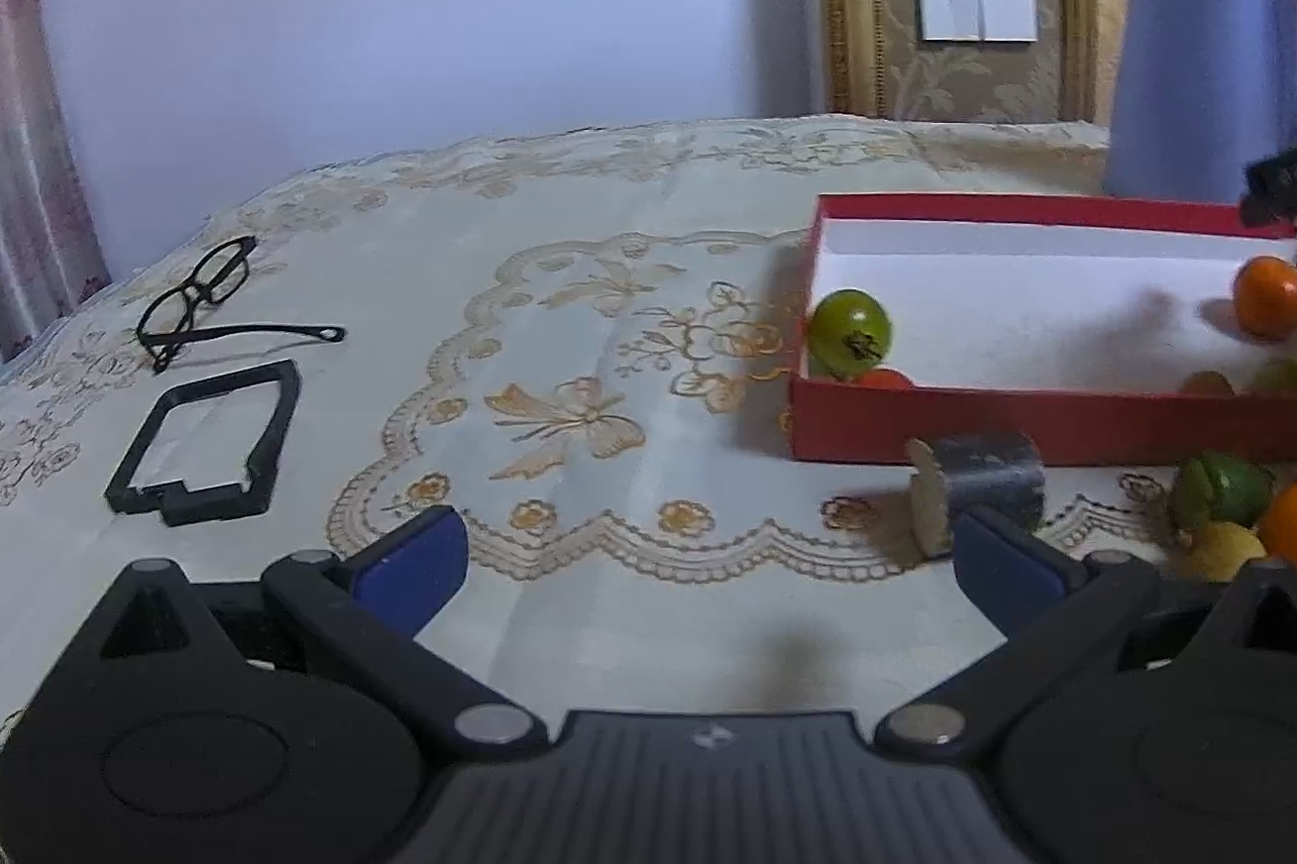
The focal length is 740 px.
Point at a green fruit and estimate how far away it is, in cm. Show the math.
Position in the image: (850, 329)
Edges: (819, 362), (878, 303)
Size in the image = sqrt((878 - 819)**2 + (362 - 303)**2) = 83 px
True size ~ 3.3 cm
Distance = focal length * true size / size in the image = 740 * 3.3 / 83 = 29.4 cm
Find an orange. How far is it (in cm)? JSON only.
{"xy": [1268, 289], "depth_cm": 27.8}
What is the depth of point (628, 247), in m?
0.442
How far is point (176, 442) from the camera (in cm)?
28.6
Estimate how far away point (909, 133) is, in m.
0.642
